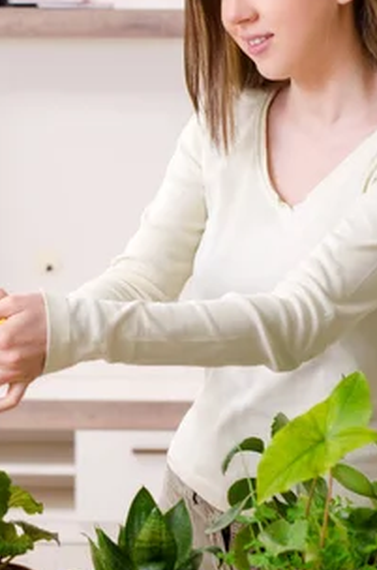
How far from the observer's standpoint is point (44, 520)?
444cm

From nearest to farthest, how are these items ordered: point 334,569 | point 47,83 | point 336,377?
point 334,569 < point 336,377 < point 47,83

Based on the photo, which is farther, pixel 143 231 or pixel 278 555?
pixel 143 231

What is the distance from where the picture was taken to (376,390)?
6.16 feet

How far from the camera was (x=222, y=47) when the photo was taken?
2.03 m

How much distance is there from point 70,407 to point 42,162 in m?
0.81

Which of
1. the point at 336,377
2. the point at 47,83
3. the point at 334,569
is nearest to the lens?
the point at 334,569

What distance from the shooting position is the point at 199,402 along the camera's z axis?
200cm

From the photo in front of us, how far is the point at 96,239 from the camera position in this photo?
15.9 feet

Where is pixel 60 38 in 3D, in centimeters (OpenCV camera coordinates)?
(-37, -72, 470)

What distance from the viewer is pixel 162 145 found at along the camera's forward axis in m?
4.81

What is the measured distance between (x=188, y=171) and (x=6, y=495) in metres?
0.73

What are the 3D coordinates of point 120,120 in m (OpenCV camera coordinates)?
(-0.20, -0.49, 4.81)

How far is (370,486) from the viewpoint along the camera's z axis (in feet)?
4.49

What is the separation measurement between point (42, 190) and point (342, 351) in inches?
121

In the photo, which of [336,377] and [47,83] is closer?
[336,377]

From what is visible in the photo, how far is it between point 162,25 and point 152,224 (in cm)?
267

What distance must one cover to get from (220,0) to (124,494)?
2.63m

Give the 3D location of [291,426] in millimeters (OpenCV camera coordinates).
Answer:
(81, 112, 1274)

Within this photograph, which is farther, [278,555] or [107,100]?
[107,100]

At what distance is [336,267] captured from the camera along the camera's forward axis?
68.7 inches

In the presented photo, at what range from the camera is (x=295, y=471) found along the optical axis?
1.28 metres

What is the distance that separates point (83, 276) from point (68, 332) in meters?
3.33
